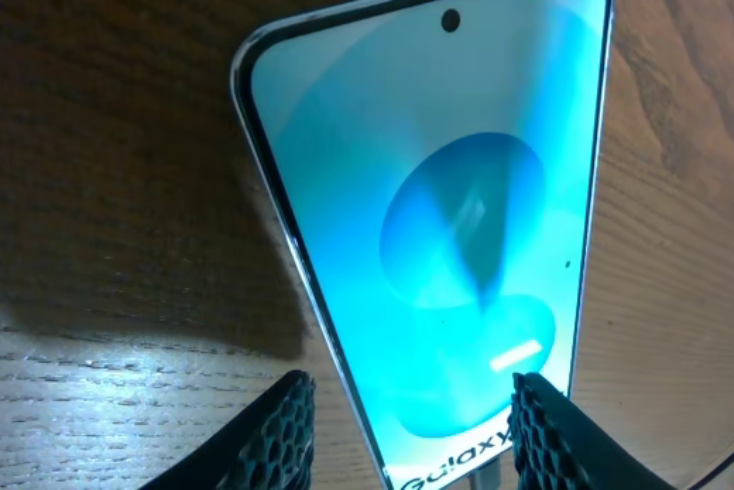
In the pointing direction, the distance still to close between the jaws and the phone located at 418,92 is 0.7cm.
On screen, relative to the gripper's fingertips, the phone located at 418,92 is higher.
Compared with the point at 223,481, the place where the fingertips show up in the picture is higher.
